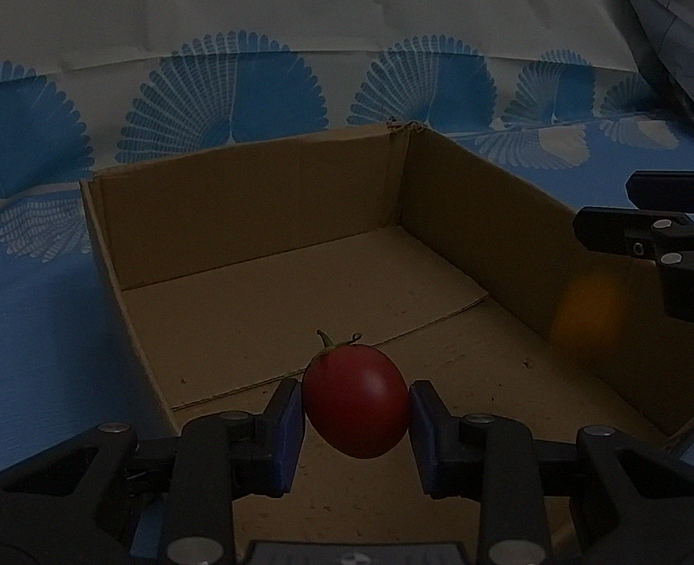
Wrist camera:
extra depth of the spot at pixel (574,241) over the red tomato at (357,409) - 22.4 cm
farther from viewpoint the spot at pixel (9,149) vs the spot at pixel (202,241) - the spot at pixel (9,149)
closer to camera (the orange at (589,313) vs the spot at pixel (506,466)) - the spot at pixel (506,466)
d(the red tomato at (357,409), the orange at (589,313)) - 27.9 cm
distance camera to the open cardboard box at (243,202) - 41.5 cm
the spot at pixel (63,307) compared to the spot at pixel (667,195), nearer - the spot at pixel (667,195)
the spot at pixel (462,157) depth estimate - 42.8 cm
